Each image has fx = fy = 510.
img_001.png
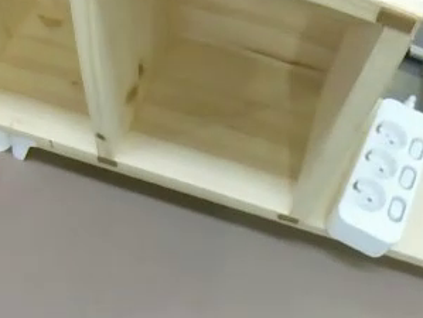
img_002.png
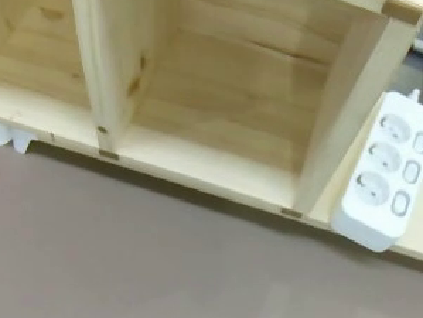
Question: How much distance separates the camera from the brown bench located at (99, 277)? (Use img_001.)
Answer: ~51.4cm

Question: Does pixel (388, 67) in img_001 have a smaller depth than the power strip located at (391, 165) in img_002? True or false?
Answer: true

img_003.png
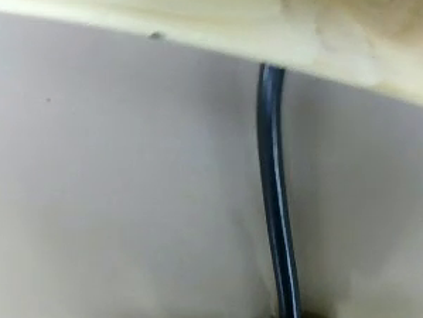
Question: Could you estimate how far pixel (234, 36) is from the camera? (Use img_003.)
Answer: ~7.1cm

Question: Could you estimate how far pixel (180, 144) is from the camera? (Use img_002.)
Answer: ~51.3cm

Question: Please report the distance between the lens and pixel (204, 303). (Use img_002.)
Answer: ~50.4cm

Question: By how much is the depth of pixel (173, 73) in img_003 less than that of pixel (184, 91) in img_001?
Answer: 41.3cm

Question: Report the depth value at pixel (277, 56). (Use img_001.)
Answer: ~57.4cm

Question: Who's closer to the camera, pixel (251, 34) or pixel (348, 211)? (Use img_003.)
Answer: pixel (251, 34)

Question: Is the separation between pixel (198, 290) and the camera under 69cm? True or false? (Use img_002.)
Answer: true

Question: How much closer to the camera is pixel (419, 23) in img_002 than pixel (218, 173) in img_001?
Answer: 24.7cm

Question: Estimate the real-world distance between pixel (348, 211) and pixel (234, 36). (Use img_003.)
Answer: ~8.6cm

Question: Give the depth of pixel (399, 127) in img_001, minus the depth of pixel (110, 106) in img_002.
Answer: 9.2cm

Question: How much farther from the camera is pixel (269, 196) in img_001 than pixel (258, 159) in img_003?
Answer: 35.8cm

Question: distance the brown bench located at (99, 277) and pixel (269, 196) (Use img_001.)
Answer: ~19.4cm

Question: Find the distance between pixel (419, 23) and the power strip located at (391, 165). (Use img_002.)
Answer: ~26.6cm

